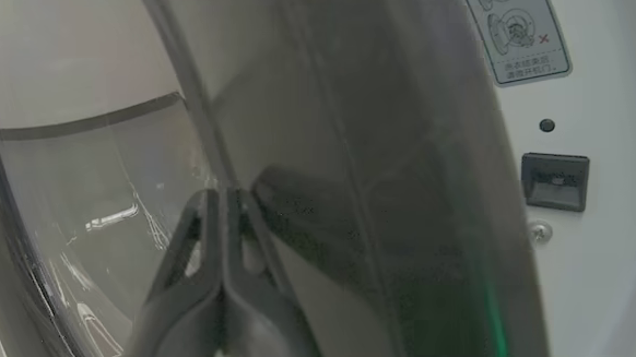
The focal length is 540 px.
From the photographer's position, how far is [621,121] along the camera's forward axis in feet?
0.603

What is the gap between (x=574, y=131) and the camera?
0.192m

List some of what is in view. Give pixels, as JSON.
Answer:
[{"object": "washing machine door", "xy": [337, 86]}]

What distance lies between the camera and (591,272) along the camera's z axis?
0.209 metres

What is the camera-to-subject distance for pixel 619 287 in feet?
0.675
